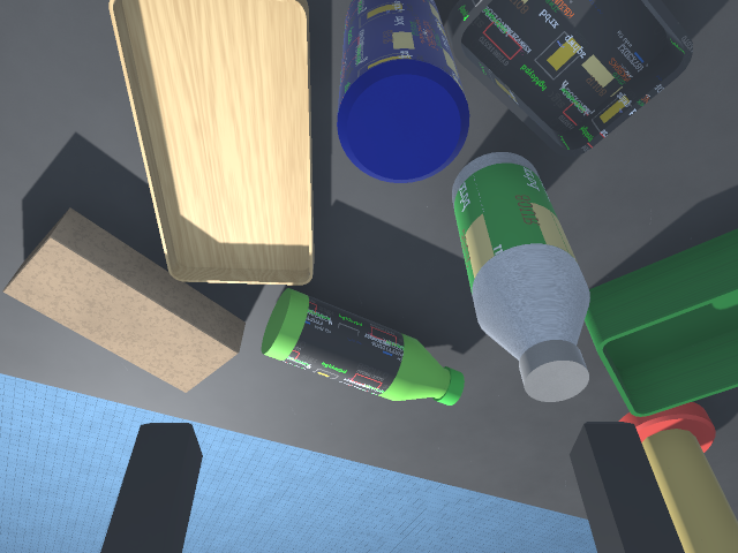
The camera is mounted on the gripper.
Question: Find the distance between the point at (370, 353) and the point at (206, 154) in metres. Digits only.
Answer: 0.185

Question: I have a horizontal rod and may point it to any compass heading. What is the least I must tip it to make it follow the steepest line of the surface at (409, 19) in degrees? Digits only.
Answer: 90

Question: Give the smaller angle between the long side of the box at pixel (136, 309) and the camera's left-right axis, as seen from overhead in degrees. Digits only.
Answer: 46

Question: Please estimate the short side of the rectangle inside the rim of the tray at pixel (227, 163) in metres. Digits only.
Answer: 0.101

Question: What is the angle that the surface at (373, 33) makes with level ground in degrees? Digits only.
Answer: 90

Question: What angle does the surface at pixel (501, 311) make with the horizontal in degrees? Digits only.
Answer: 63

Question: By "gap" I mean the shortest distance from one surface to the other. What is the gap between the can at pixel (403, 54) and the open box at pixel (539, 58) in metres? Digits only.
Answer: 0.005

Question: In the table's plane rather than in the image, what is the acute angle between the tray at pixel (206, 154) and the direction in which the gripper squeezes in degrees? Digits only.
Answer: 88

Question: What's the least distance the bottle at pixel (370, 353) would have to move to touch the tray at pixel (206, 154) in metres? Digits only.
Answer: 0.005

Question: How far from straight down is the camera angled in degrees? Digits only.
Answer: 40

